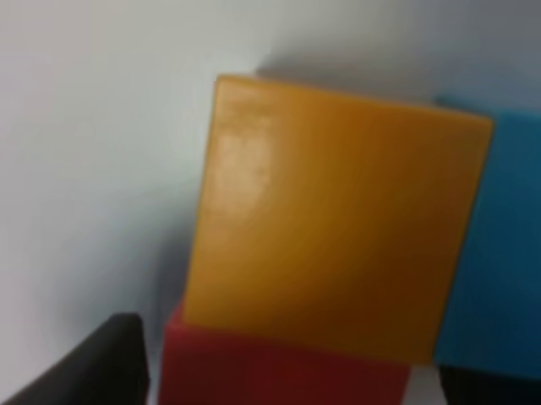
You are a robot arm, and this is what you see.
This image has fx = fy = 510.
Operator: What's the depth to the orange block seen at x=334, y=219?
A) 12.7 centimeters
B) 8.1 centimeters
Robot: B
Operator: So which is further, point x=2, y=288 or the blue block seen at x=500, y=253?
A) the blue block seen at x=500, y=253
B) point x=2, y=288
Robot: B
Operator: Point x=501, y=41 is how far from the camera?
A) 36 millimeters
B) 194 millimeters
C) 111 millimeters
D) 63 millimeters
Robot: C
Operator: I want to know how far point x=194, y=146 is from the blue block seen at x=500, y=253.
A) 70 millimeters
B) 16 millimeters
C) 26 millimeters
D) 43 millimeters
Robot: A
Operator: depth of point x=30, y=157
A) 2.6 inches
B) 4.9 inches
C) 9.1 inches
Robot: B
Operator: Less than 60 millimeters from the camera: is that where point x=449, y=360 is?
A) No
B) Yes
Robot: A
